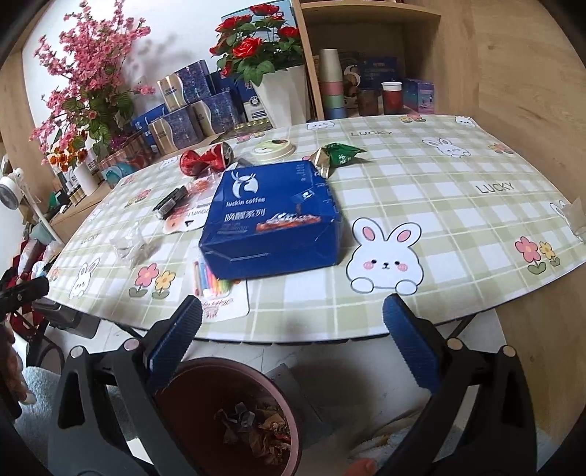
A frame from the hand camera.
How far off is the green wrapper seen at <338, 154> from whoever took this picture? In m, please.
Approx. 0.321 metres.
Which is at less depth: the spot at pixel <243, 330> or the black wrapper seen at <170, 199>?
The spot at pixel <243, 330>.
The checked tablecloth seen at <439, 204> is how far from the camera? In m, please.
Approx. 0.230 metres.
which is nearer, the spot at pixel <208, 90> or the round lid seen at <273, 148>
The round lid seen at <273, 148>.
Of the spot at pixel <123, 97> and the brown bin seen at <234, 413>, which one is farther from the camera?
The spot at pixel <123, 97>.
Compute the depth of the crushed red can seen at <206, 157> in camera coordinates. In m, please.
Approx. 0.372 metres.
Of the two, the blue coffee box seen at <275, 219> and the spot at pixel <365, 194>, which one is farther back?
The spot at pixel <365, 194>.
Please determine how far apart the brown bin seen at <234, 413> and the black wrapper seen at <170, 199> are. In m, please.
Approx. 0.456 metres.
